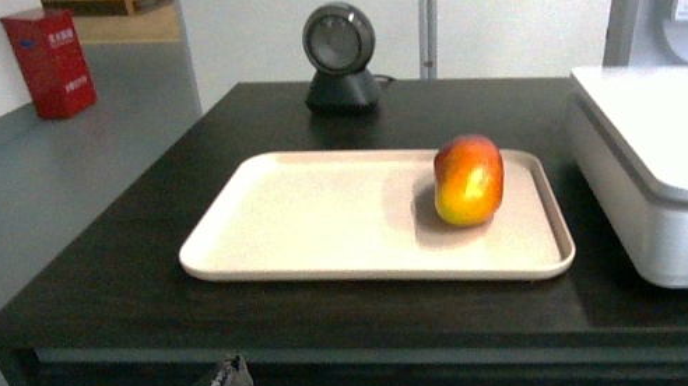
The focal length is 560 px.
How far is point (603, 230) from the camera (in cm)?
46.4
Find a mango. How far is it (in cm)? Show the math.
Position in the image: (469, 181)
Opposite edges: (435, 181), (504, 181)
Size in the image = 504 - 435 = 69 px
Real size ≈ 5.7 cm
Depth = focal length · real size / size in the image = 560 · 5.7 / 69 = 46.3 cm
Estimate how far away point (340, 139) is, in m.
0.662
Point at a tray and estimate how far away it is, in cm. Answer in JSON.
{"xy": [311, 231], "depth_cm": 47.7}
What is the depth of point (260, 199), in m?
0.528
